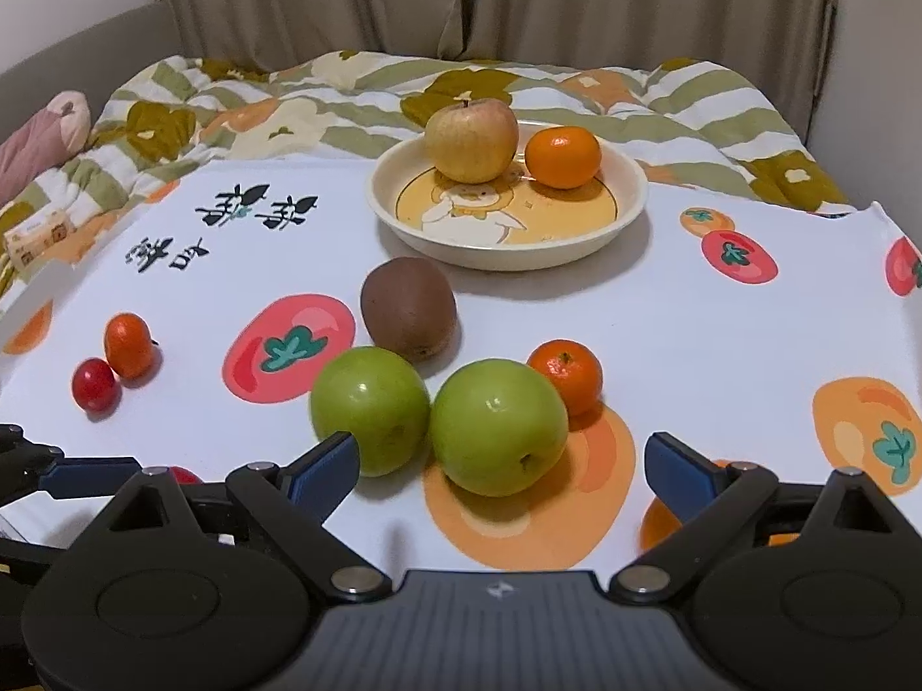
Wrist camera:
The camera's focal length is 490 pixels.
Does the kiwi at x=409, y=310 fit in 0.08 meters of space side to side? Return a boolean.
True
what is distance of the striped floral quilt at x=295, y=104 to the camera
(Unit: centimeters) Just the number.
98.7
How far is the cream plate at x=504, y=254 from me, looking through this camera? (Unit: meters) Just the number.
0.268
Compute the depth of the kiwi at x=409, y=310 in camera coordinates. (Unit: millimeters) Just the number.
236
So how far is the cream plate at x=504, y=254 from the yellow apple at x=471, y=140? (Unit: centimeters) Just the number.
11.6
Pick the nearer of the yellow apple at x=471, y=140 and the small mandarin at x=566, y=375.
small mandarin
